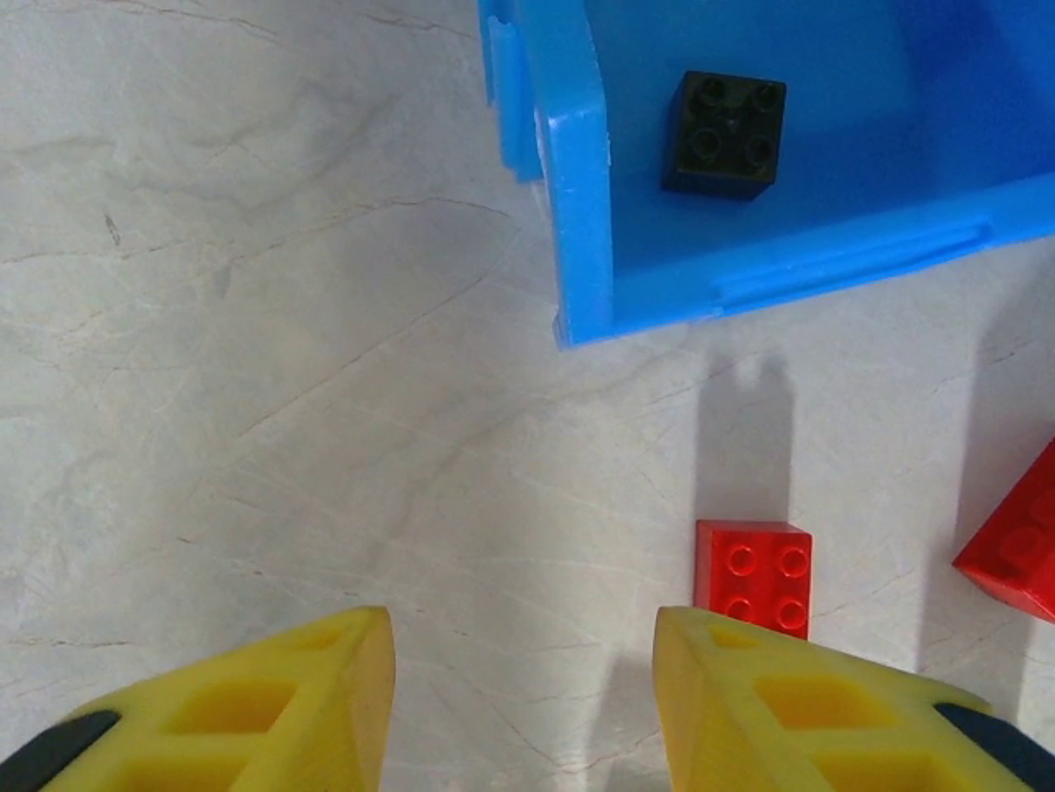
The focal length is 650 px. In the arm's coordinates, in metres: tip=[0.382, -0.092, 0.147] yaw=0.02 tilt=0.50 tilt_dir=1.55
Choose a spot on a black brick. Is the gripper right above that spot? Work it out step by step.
Black brick: at (724, 136)
Spot straight below the gripper: (513, 521)
Offset right in the picture ≈ 0.066 m
Offset up in the picture ≈ 0.121 m
Picture right, in the arm's axes = (cos(yaw), sin(yaw)) = (cos(0.02), sin(0.02)) = (1.000, 0.020)
Picture up, in the arm's axes = (-sin(yaw), cos(yaw)) = (-0.020, 1.000)
Move = offset right · picture right + offset up · picture up = 0.066 · (1.000, 0.020) + 0.121 · (-0.020, 1.000) = (0.064, 0.122) m
Goal = tip + move = (0.382, -0.092) + (0.064, 0.122) = (0.446, 0.030) m
Length of the move = √(0.064² + 0.122²) = 0.138 m
Lined up (within 0.02 m)? 0.138 ≥ 0.02, so no
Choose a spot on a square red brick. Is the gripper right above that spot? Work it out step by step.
Square red brick: at (754, 578)
Spot straight below the gripper: (513, 521)
Offset right in the picture ≈ 0.074 m
Offset up in the picture ≈ -0.015 m
Picture right, in the arm's axes = (cos(yaw), sin(yaw)) = (cos(0.02), sin(0.02)) = (1.000, 0.020)
Picture up, in the arm's axes = (-sin(yaw), cos(yaw)) = (-0.020, 1.000)
Move = offset right · picture right + offset up · picture up = 0.074 · (1.000, 0.020) + (-0.015) · (-0.020, 1.000) = (0.074, -0.014) m
Goal = tip + move = (0.382, -0.092) + (0.074, -0.014) = (0.456, -0.106) m
Length of the move = √(0.074² + (-0.014)²) = 0.075 m
Lined up (within 0.02 m)? 0.075 ≥ 0.02, so no
